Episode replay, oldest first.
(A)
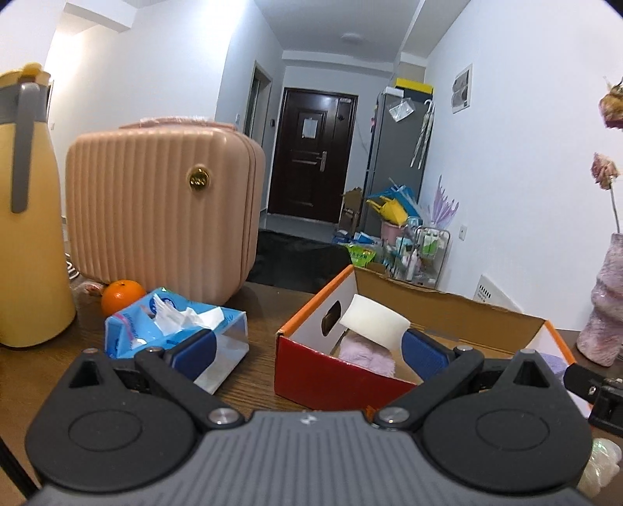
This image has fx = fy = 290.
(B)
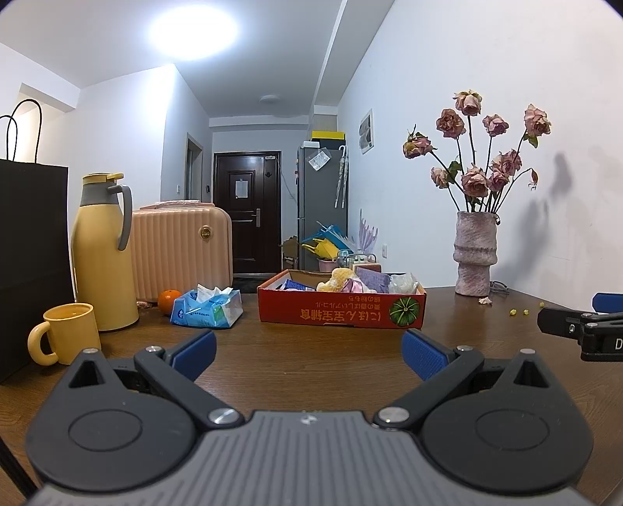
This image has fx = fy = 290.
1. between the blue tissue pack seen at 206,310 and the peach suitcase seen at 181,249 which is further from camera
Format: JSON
{"estimate": "peach suitcase"}
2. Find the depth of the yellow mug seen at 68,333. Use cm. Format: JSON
{"estimate_cm": 30.9}
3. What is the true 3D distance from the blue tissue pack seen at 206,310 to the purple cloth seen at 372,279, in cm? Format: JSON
{"estimate_cm": 36.0}
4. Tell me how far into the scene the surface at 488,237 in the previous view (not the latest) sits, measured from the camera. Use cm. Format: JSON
{"estimate_cm": 129.2}
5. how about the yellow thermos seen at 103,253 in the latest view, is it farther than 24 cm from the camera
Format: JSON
{"estimate": true}
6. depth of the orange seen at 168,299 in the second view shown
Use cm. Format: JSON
{"estimate_cm": 57.6}
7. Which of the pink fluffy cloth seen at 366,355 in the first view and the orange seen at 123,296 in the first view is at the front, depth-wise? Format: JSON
{"estimate": "pink fluffy cloth"}
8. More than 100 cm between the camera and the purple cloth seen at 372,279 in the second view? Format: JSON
{"estimate": false}
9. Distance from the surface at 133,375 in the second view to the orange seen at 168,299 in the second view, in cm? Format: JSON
{"estimate_cm": 55.7}
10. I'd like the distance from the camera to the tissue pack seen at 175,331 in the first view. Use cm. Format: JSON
{"estimate_cm": 23.8}
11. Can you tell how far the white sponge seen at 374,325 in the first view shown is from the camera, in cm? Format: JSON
{"estimate_cm": 23.5}
